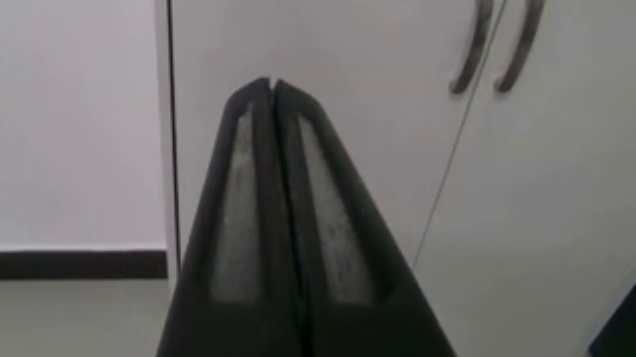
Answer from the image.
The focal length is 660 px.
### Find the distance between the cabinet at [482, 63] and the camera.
498 millimetres

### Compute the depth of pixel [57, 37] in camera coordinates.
700 millimetres

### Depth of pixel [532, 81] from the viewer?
517 millimetres

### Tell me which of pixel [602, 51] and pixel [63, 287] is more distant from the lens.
Pixel [63, 287]

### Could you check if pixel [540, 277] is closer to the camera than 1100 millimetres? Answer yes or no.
Yes

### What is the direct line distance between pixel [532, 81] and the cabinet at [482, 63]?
46 millimetres

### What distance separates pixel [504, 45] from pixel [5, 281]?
820 millimetres

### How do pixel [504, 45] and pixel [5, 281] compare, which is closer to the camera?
Pixel [504, 45]

